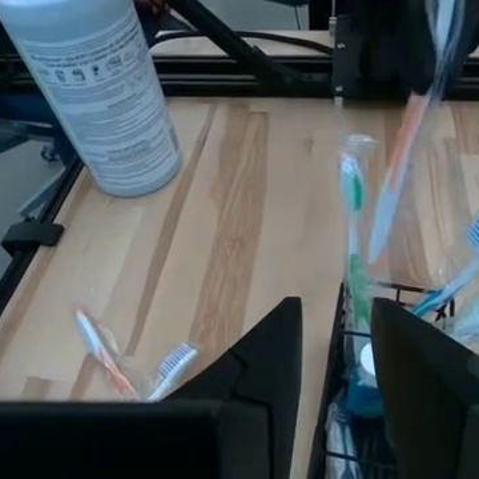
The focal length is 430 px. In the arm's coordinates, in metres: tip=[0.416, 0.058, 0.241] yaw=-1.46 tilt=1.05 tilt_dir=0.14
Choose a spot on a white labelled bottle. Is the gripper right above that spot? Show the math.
White labelled bottle: at (97, 85)
Where the gripper would land: below the picture
Error right in the picture ≈ -0.194 m
Error up in the picture ≈ 0.293 m
Picture right, in the arm's axes = (cos(yaw), sin(yaw)) = (cos(-1.46), sin(-1.46)) = (0.111, -0.994)
Picture up, in the arm's axes = (-sin(yaw), cos(yaw)) = (0.994, 0.111)
Move = error right * picture right + error up * picture up = -0.194 * (0.111, -0.994) + 0.293 * (0.994, 0.111) = (0.270, 0.225) m
Target = tip + move = (0.416, 0.058) + (0.270, 0.225) = (0.686, 0.283) m
Distance to move = sqrt(0.270^2 + 0.225^2) = 0.351 m
Lined up (within 0.02 m)? 0.351 >= 0.02, so no
